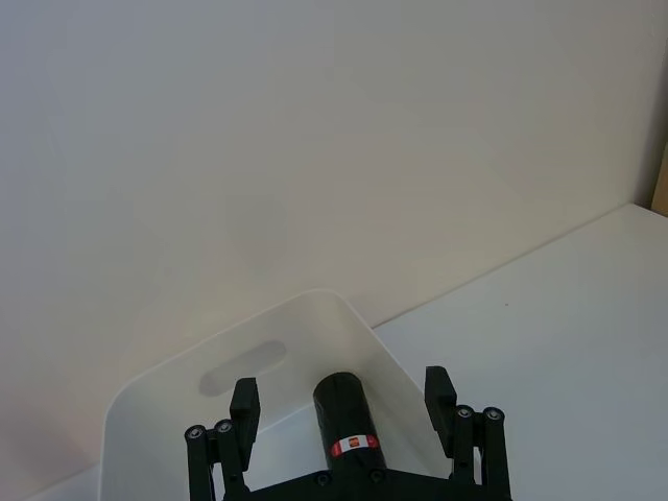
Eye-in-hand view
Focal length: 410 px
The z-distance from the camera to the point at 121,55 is 10 in.
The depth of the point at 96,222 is 12 in.
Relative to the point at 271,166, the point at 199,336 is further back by 2 in.
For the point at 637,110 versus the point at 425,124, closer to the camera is the point at 425,124.
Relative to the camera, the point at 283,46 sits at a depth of 11 in.
